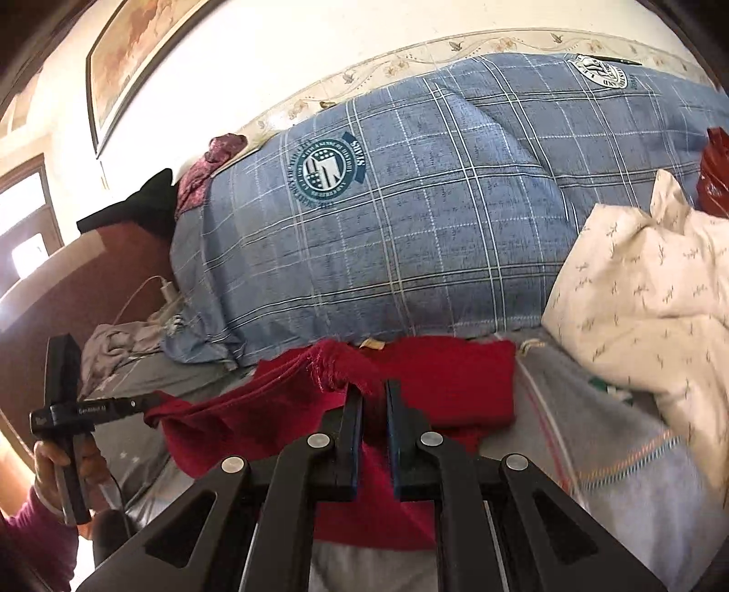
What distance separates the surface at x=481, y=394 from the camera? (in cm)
26.6cm.
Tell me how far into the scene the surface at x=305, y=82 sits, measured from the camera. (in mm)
575mm.
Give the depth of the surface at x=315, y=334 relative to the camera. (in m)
0.522m.
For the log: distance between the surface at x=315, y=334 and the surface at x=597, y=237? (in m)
0.502m.
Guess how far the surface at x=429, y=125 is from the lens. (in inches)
14.7in.
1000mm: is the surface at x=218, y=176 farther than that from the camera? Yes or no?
No.
